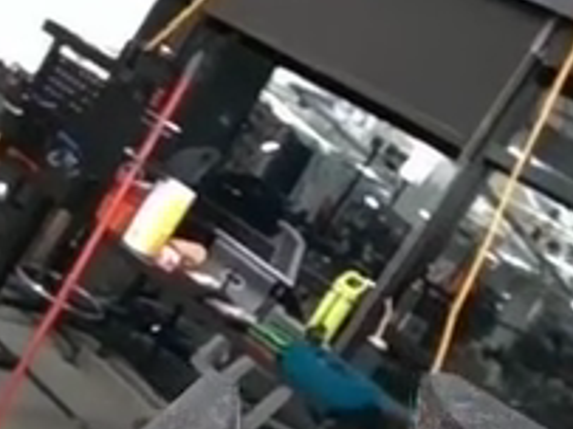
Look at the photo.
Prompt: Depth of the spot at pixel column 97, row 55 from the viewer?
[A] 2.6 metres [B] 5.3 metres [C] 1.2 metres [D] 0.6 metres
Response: A

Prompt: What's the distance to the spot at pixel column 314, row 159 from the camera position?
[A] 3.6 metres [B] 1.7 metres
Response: A

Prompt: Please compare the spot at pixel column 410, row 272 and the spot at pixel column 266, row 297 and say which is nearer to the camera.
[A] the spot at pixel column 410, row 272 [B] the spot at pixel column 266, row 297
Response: B

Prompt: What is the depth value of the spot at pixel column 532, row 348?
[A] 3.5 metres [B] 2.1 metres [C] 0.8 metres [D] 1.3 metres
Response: A

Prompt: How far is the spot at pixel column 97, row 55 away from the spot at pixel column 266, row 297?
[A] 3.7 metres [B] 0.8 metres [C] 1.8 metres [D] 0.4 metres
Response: B

